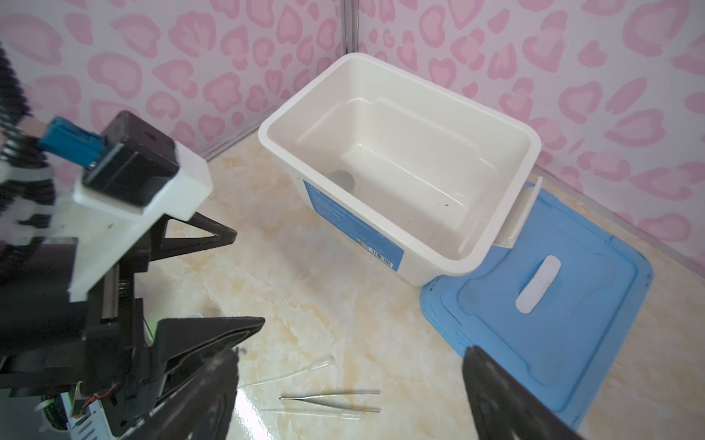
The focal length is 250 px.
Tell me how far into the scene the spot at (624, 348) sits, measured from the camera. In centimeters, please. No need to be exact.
That's 36 centimeters.

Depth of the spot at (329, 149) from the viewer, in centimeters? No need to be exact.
I'd say 49 centimeters.

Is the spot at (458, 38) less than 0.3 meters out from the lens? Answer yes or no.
No.

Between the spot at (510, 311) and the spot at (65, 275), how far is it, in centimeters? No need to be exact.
approx 48 centimeters

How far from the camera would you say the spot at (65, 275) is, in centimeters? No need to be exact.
About 13 centimeters.

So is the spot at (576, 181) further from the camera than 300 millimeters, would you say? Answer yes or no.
Yes.

